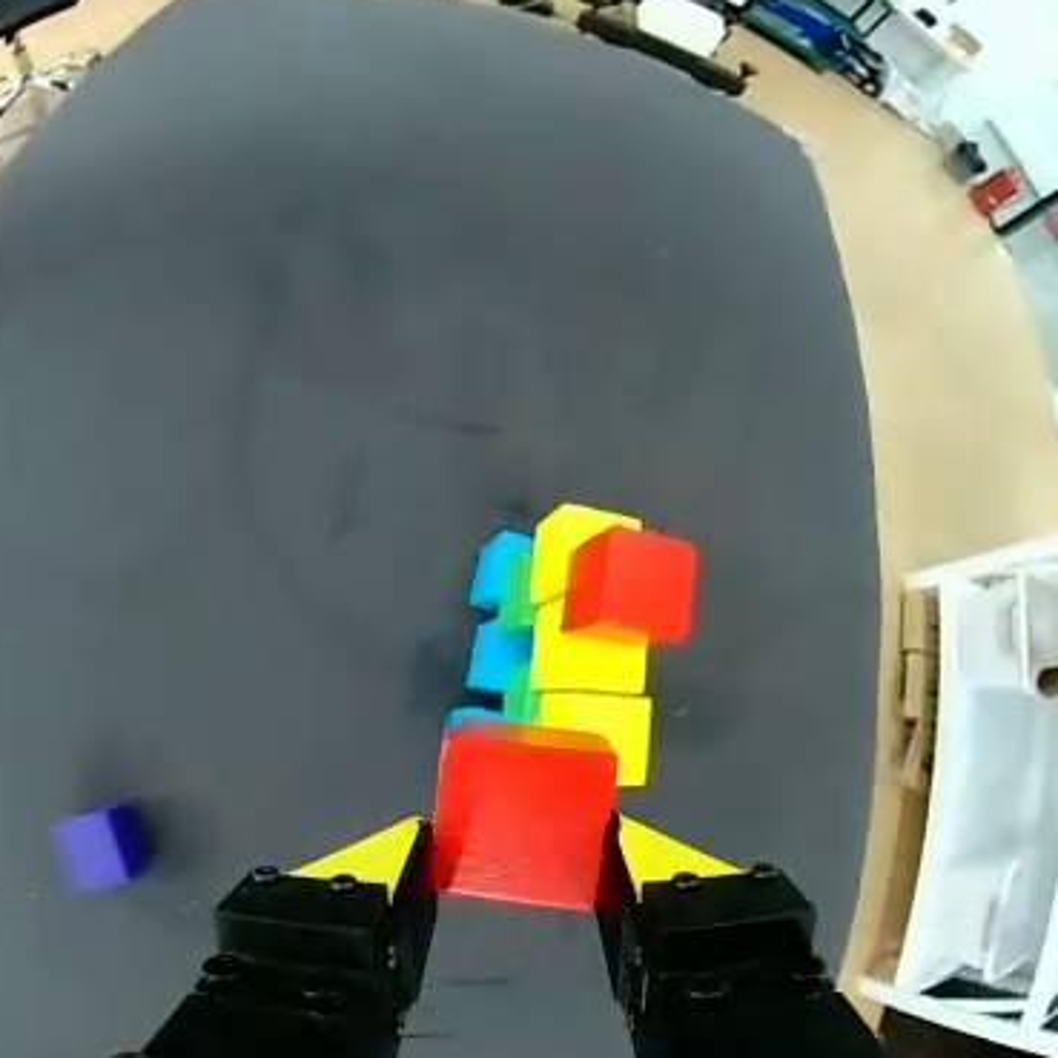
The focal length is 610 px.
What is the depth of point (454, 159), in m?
0.315
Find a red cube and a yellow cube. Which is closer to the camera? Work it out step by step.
Red cube: pixel (523, 789), depth ≈ 9.7 cm
Yellow cube: pixel (566, 526), depth ≈ 20.5 cm
Comparison: 9.7 < 20.5
Closer to the camera: red cube
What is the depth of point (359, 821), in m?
0.244
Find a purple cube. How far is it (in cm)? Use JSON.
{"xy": [101, 841], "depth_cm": 17.8}
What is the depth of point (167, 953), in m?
0.202
